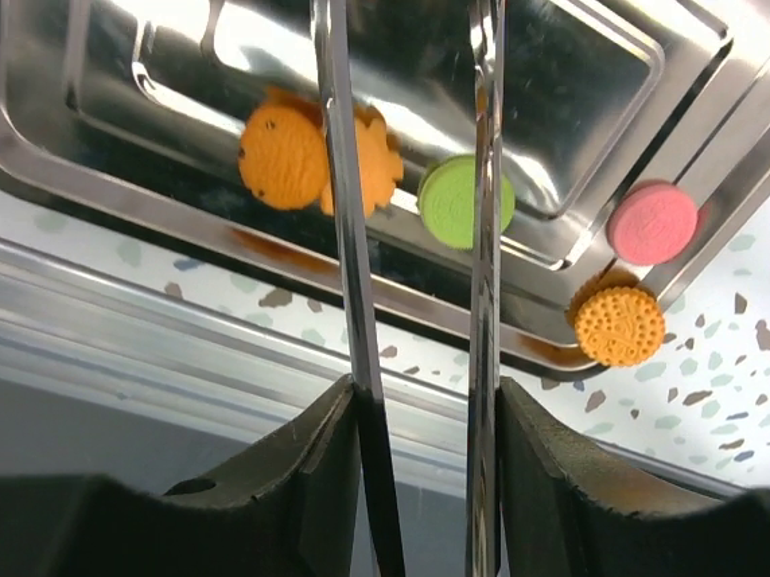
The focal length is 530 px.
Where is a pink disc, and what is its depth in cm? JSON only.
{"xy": [653, 221], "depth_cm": 26.8}
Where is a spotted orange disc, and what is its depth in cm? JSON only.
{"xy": [279, 156], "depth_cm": 22.1}
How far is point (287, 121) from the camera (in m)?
0.216
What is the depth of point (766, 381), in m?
0.365
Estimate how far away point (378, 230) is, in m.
0.264
